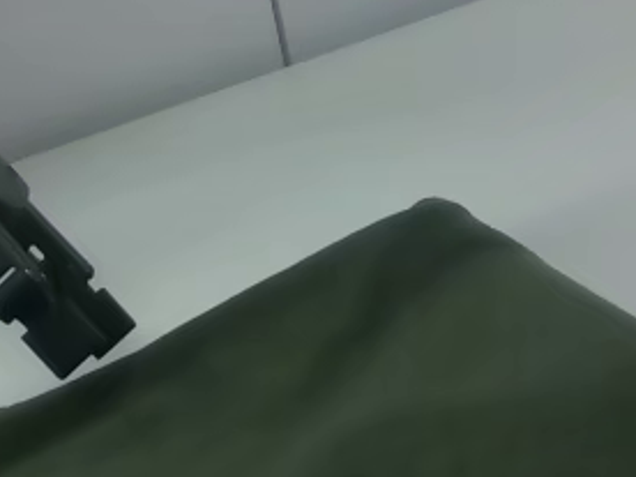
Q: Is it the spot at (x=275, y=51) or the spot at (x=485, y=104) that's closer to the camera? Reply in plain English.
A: the spot at (x=485, y=104)
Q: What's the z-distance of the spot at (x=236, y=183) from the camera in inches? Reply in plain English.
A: Somewhere near 25.4 inches.
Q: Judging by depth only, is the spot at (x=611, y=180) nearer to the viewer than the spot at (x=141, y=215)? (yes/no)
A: Yes.
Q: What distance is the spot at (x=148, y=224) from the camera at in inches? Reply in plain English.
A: Somewhere near 24.4 inches.
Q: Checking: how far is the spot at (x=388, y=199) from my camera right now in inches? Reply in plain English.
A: The depth is 23.1 inches.
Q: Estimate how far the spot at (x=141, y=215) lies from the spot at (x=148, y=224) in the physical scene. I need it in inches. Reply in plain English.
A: Approximately 0.6 inches.
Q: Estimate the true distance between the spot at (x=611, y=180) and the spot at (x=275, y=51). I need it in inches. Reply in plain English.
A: Looks like 12.2 inches.
